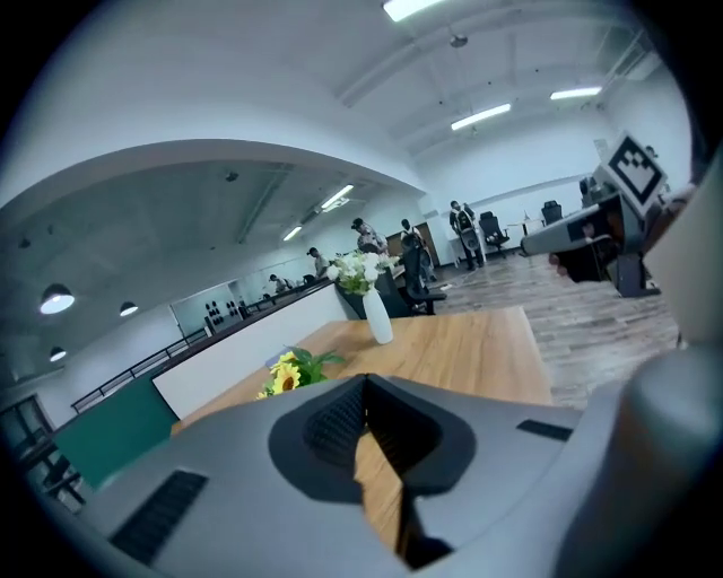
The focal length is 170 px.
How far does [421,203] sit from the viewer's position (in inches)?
161.32

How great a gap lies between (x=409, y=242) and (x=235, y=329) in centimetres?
178.2

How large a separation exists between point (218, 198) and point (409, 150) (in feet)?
15.17

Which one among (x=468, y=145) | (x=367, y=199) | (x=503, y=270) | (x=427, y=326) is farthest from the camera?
(x=367, y=199)

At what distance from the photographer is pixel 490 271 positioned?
9.567ft

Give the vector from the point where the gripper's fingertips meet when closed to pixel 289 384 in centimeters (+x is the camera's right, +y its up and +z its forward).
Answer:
(-16.1, -14.7, 20.6)

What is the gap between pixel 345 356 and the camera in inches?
23.67

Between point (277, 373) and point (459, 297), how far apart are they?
2.79 m

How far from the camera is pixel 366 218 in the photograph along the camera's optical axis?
5231 mm

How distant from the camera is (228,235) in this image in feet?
14.59

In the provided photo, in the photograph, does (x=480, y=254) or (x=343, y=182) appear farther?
(x=343, y=182)

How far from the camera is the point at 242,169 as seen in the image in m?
2.43

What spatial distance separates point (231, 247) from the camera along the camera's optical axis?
4500 mm

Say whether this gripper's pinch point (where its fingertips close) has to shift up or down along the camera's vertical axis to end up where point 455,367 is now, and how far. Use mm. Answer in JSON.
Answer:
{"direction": "down", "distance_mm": 137}

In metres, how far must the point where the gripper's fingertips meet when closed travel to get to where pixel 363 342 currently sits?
0.57

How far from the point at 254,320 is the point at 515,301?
2620 millimetres

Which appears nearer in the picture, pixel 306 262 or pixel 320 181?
pixel 320 181

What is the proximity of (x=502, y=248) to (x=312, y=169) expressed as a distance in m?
4.97

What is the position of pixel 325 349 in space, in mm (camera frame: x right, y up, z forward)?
(-158, -260, 706)

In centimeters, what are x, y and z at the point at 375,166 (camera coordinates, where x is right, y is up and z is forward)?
(18.7, 173.8, 209.0)

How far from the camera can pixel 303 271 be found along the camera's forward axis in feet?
17.35

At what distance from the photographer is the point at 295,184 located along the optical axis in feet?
12.05

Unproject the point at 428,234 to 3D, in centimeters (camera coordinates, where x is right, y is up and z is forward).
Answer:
(190.3, 158.9, 457.3)

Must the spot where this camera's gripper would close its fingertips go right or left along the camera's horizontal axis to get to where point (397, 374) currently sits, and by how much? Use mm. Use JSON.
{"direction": "right", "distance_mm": 85}

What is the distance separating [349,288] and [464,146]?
5034 mm

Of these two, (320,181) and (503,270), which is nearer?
(503,270)

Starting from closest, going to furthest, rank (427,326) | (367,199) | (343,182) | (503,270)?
(427,326) < (503,270) < (343,182) < (367,199)
